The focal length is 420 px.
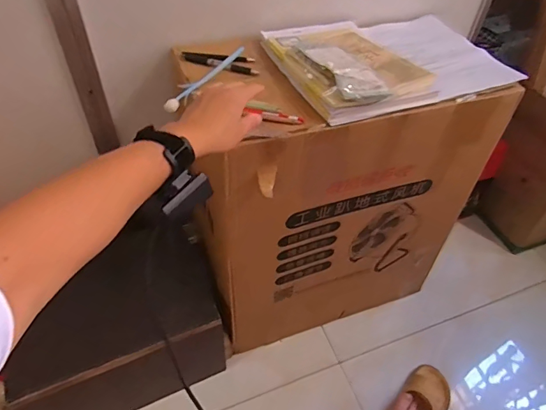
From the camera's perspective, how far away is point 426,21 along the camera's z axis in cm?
92.2

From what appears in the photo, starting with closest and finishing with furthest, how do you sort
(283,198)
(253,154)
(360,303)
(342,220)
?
(253,154) → (283,198) → (342,220) → (360,303)

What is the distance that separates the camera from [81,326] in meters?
0.946

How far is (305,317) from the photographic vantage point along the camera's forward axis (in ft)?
3.663

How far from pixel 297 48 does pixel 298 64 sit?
0.035m

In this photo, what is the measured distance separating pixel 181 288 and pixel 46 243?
2.443 ft

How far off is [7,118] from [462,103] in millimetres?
804

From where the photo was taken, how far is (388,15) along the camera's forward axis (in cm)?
105.4

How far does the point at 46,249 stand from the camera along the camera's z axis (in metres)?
0.314

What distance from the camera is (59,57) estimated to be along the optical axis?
0.762 m

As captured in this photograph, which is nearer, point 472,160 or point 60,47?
point 60,47

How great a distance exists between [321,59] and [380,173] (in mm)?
243

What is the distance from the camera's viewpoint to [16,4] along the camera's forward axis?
674 millimetres

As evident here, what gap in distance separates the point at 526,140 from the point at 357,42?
30.47 inches

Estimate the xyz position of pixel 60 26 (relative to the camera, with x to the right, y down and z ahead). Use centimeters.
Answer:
(-35.6, -30.0, 73.0)

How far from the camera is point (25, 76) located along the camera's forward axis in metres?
0.745

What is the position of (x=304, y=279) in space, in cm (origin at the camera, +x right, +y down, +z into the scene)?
(7.4, 17.3, 97.5)

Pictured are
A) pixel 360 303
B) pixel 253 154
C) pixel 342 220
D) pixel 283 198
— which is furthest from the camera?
pixel 360 303

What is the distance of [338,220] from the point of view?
0.856m

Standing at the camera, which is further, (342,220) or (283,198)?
(342,220)

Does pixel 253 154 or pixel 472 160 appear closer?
pixel 253 154

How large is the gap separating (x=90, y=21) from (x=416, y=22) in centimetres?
66.1

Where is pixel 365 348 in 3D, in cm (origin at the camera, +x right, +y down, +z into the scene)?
(25.3, 39.1, 113.8)
